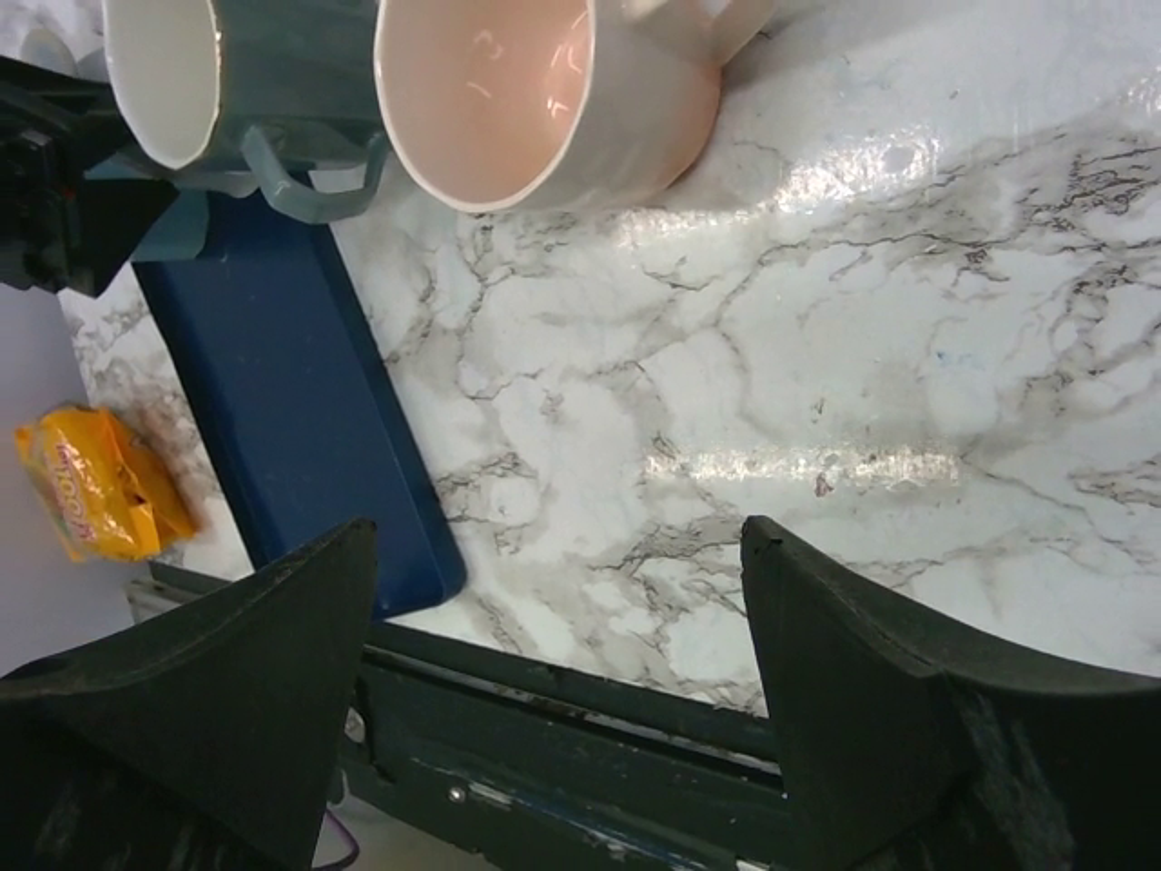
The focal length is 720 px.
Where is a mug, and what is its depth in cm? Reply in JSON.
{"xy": [521, 104], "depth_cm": 27.1}
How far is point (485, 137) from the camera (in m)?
0.252
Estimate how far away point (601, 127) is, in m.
0.202
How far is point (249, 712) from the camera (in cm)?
9.1
